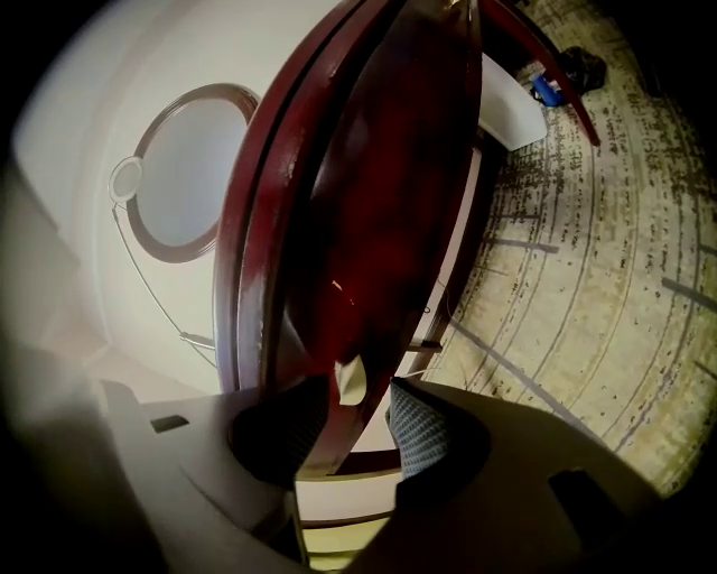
1. I want the one farther from the camera, the point at column 473, row 176 or the point at column 207, row 215.
A) the point at column 207, row 215
B) the point at column 473, row 176
B) the point at column 473, row 176
2. Could you estimate how far the point at column 491, row 231 is from the camera?
A) 648 millimeters
B) 1319 millimeters
A) 648 millimeters
3. Find how much deeper the point at column 436, row 294 is than the point at column 497, row 301 in this image.
A) 193 millimeters
B) 317 millimeters
A) 193 millimeters
4. How far does the point at column 418, row 361 lie from the point of view of this shot?
A) 867 millimeters
B) 1632 millimeters
A) 867 millimeters
